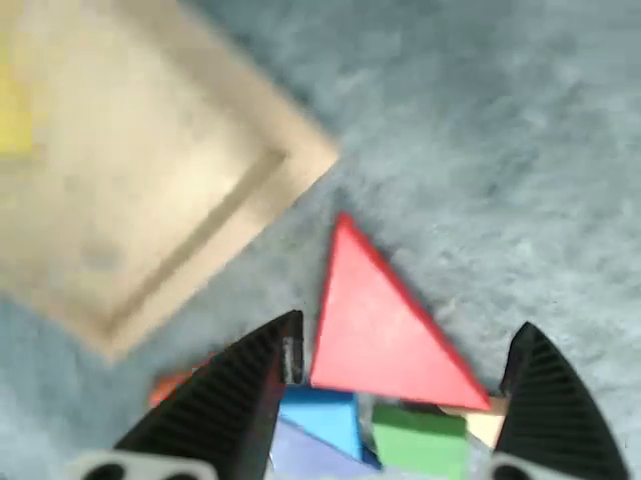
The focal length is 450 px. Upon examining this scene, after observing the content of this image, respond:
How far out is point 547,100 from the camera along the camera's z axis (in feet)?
0.382

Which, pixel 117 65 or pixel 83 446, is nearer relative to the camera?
pixel 117 65

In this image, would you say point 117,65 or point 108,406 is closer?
point 117,65

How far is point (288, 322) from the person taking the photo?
113 mm

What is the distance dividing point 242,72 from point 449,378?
4.66 inches

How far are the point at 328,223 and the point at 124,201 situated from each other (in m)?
0.063

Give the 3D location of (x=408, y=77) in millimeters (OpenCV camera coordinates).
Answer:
(19, -42, 116)

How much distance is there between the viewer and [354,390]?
0.573ft

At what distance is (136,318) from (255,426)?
0.293 feet

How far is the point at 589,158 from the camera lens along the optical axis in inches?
4.85

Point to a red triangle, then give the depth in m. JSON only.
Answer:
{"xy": [375, 329], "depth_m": 0.149}

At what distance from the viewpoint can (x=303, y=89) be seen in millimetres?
120

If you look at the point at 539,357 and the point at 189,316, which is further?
the point at 189,316

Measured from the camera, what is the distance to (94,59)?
4.69 inches

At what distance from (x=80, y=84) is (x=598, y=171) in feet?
0.470

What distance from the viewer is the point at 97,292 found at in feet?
0.525

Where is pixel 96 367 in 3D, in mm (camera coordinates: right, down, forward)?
(-96, 52, 185)

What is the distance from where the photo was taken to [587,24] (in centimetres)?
10.7
